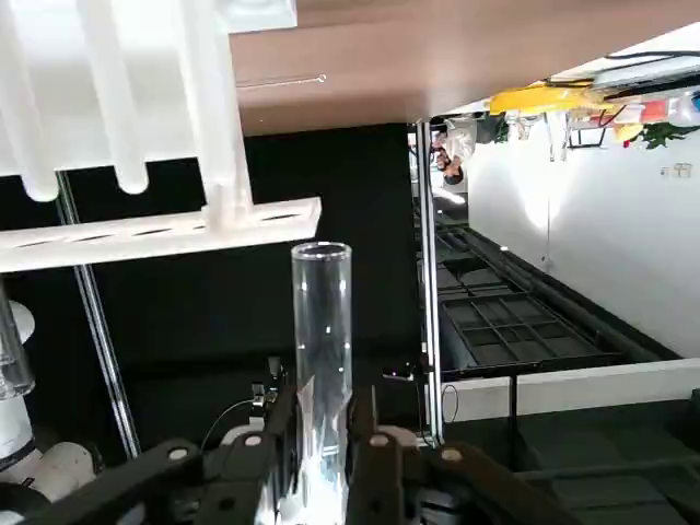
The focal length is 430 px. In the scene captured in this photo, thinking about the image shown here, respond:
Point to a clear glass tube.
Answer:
(322,360)

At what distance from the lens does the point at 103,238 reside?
7.42 inches

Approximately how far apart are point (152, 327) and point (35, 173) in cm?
150.7

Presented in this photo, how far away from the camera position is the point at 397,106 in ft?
2.52

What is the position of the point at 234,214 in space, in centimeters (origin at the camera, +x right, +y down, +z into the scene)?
(-4.2, -1.9, 15.1)

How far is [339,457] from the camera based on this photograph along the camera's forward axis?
0.467 feet

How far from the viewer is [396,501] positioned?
0.08 metres

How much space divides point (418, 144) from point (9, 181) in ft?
3.93

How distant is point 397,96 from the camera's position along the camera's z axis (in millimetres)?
606

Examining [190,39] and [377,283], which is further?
[377,283]

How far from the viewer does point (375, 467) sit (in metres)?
0.10

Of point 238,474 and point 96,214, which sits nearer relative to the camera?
point 238,474

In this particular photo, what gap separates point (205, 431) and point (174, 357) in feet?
1.05

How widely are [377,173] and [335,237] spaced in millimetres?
254

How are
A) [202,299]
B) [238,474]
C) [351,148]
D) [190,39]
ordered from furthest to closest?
1. [202,299]
2. [351,148]
3. [190,39]
4. [238,474]

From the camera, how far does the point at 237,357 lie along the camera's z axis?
5.017 feet

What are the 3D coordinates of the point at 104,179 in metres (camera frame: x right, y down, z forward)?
(-0.789, -0.283, 1.343)

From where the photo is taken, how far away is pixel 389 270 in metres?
1.46
